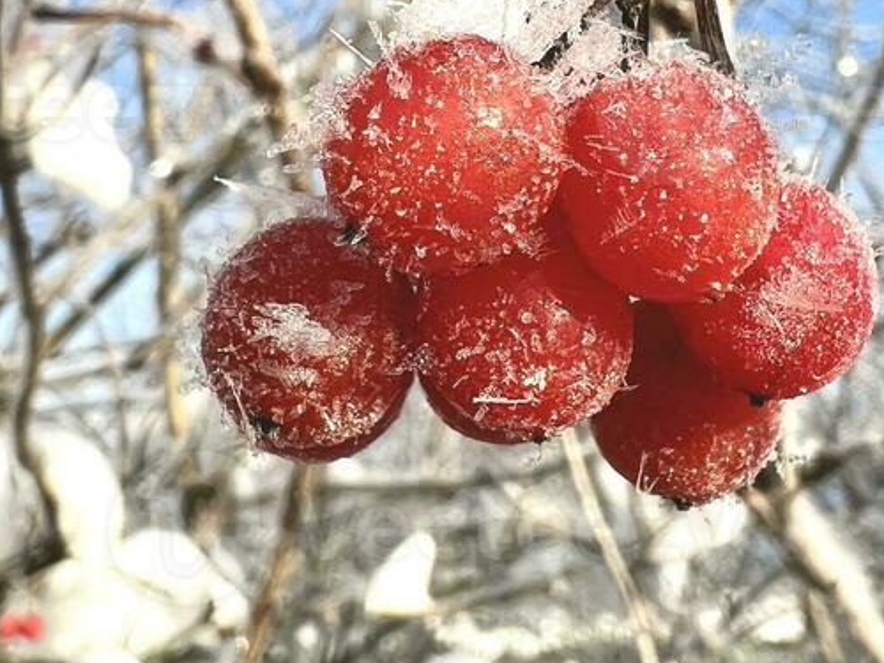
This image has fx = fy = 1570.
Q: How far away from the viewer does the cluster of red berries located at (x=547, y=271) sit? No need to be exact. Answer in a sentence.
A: The cluster of red berries located at (x=547, y=271) sits 6 cm from the camera.
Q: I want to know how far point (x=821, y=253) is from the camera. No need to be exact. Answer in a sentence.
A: As far as I can tell, point (x=821, y=253) is 6 cm from the camera.
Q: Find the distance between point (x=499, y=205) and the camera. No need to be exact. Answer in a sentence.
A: The camera is separated from point (x=499, y=205) by 6 cm.
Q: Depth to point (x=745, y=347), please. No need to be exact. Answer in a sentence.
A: The distance between the lens and point (x=745, y=347) is 6 cm.
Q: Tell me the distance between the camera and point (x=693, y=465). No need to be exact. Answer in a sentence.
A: Seen from the camera, point (x=693, y=465) lies at a depth of 7 cm.
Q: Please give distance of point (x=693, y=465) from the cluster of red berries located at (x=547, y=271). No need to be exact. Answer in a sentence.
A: The distance of point (x=693, y=465) from the cluster of red berries located at (x=547, y=271) is about 1 cm.
